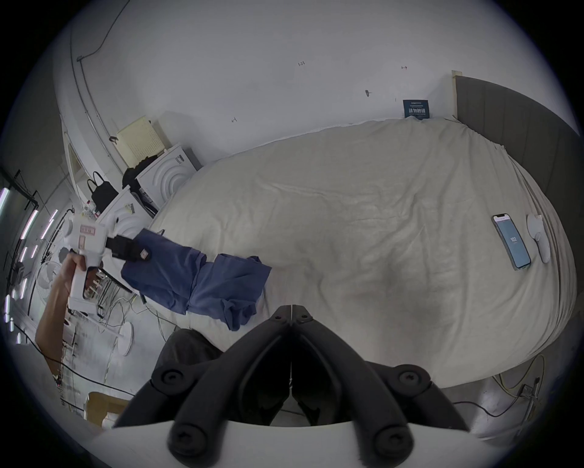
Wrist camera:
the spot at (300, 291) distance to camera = 307 mm.
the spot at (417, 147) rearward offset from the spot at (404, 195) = 108 mm.
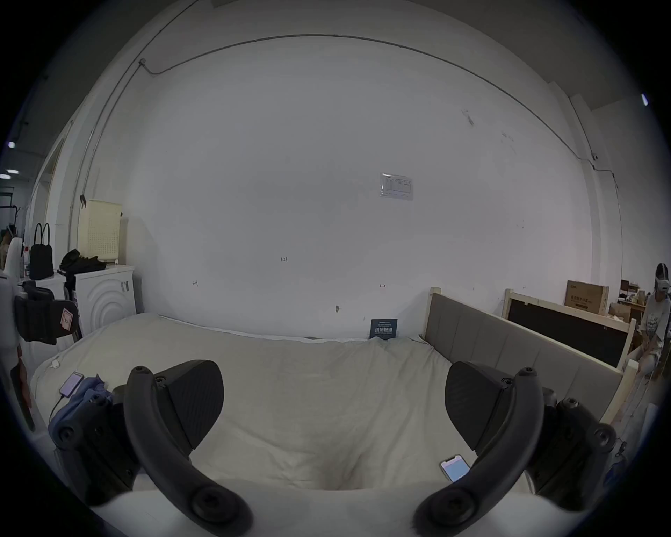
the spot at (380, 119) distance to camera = 1118 mm.
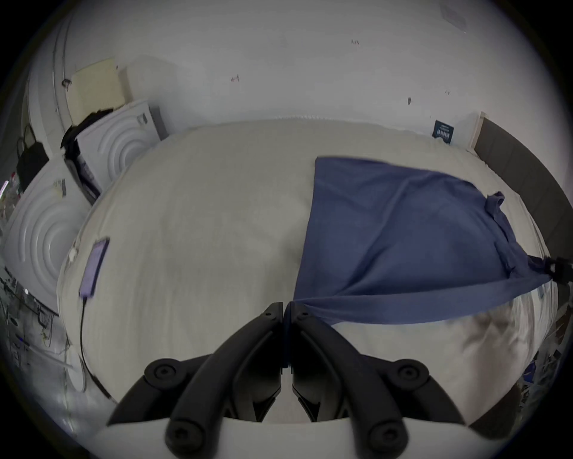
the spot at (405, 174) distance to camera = 319 mm.
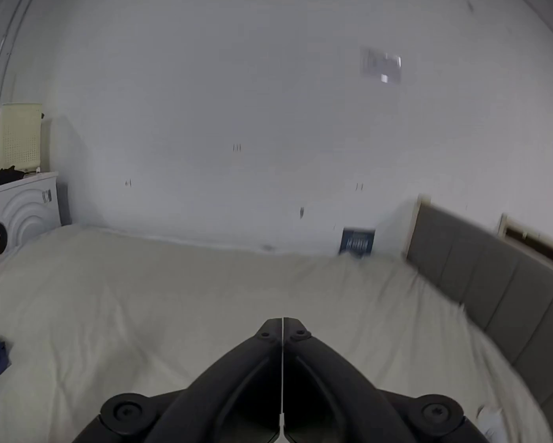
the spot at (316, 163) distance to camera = 1026 mm.
